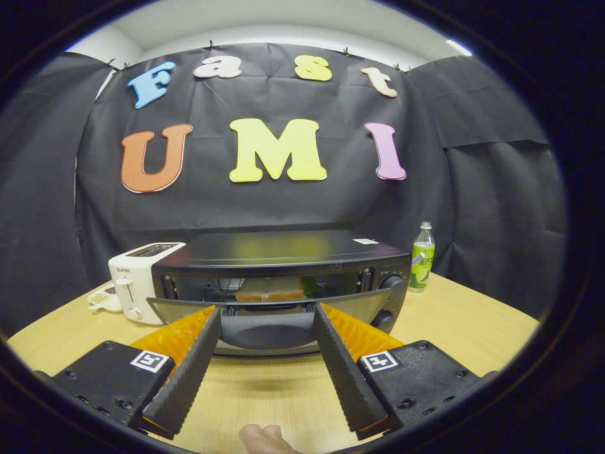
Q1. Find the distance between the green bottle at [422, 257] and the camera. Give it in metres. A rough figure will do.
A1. about 0.42 m

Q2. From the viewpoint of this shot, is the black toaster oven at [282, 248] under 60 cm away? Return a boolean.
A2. true

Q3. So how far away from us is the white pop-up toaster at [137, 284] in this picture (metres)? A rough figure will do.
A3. about 0.26 m

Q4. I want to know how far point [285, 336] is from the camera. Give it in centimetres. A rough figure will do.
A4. about 13 cm

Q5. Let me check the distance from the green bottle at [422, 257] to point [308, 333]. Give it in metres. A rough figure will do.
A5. about 0.40 m

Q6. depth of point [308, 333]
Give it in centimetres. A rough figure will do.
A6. about 14 cm

